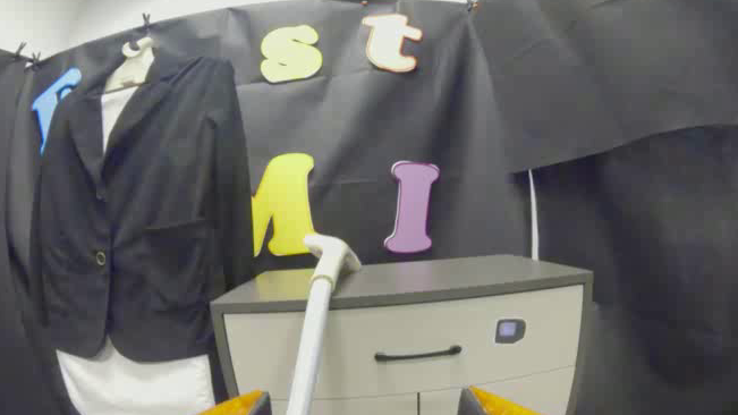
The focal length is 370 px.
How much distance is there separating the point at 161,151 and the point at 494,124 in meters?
0.897

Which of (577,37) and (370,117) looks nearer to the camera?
(577,37)

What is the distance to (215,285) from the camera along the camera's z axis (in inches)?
20.05

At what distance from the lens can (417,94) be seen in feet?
3.472

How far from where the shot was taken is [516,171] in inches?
38.51

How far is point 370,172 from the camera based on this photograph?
103.4 centimetres

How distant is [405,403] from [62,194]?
27.21 inches

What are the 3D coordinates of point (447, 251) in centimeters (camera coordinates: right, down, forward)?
(22.6, 14.1, 103.2)

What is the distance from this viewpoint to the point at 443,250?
103.5 centimetres

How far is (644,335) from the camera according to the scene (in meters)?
0.599

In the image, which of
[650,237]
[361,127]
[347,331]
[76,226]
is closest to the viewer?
[347,331]

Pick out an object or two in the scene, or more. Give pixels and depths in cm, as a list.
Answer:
- cabinet [416,406]: 41.6 cm
- white shirt [133,389]: 42.3 cm

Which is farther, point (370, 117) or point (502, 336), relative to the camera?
point (370, 117)

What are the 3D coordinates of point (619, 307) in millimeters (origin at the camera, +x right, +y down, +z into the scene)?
(601, 251, 688)

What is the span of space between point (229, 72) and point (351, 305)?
529 millimetres

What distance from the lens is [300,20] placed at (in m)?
1.066

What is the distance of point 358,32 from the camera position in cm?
106.8

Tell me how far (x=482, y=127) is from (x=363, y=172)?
391mm
